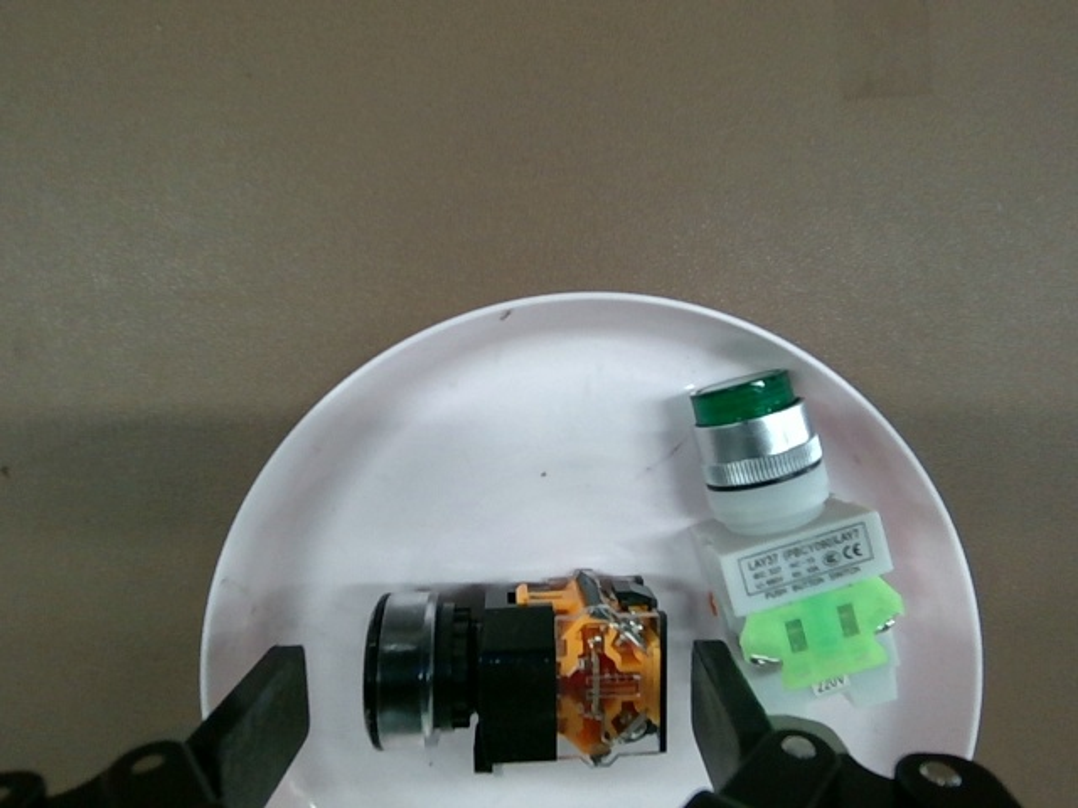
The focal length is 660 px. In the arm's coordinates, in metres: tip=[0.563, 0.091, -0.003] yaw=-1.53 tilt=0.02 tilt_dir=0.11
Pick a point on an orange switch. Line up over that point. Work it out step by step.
Orange switch: at (539, 682)
Spot straight below the gripper: (503, 658)
Gap right in the picture ≈ 0.009 m
Gap up in the picture ≈ 0.004 m
Picture right, in the arm's axes = (cos(yaw), sin(yaw)) = (cos(-1.53), sin(-1.53)) = (0.041, -0.999)
Picture up, in the arm's axes = (-sin(yaw), cos(yaw)) = (0.999, 0.041)
Move = gap right · picture right + gap up · picture up = 0.009 · (0.041, -0.999) + 0.004 · (0.999, 0.041) = (0.004, -0.009) m
Target = tip + move = (0.563, 0.091) + (0.004, -0.009) = (0.567, 0.082) m
Distance to move = √(0.004² + (-0.009)²) = 0.010 m
Lined up before moving (within 0.02 m)? 0.010 < 0.02, so yes
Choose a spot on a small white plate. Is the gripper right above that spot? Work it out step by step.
Small white plate: at (504, 419)
Spot straight below the gripper: (503, 658)
Gap right in the picture ≈ 0.001 m
Gap up in the picture ≈ 0.060 m
Picture right, in the arm's axes = (cos(yaw), sin(yaw)) = (cos(-1.53), sin(-1.53)) = (0.041, -0.999)
Picture up, in the arm's axes = (-sin(yaw), cos(yaw)) = (0.999, 0.041)
Move = gap right · picture right + gap up · picture up = 0.001 · (0.041, -0.999) + 0.060 · (0.999, 0.041) = (0.060, 0.001) m
Target = tip + move = (0.563, 0.091) + (0.060, 0.001) = (0.623, 0.092) m
Distance to move = √(0.060² + 0.001²) = 0.060 m
Lined up (within 0.02 m)? 0.060 ≥ 0.02, so no
